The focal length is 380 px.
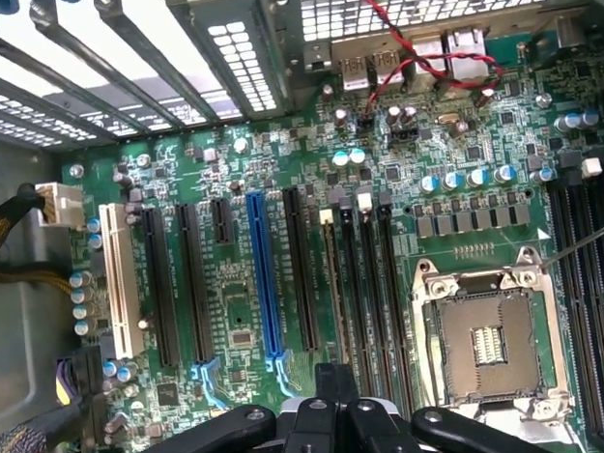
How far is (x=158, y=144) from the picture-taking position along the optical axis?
0.23 meters

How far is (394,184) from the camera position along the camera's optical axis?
0.21 metres

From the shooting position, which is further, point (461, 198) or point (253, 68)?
point (461, 198)

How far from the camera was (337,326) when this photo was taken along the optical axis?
0.694 feet

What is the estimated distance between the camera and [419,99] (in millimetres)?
215

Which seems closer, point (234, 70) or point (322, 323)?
point (234, 70)

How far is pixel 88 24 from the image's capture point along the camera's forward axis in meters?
0.12

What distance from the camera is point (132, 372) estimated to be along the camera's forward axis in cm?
21.6

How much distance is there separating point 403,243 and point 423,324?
4.6 cm

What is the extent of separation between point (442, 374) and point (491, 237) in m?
0.08

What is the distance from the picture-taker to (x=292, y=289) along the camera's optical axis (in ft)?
0.71

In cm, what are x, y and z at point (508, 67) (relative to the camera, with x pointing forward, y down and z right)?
(21.2, -8.9, 11.6)

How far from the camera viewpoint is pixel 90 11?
4.56 inches

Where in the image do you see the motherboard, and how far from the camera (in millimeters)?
(235,285), 219 millimeters

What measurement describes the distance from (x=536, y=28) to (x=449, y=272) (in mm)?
135

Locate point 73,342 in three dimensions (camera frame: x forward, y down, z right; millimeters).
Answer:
(222, 69, -135)

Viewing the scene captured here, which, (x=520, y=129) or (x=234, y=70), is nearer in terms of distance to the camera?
(x=234, y=70)

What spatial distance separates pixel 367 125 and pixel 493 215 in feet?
0.28
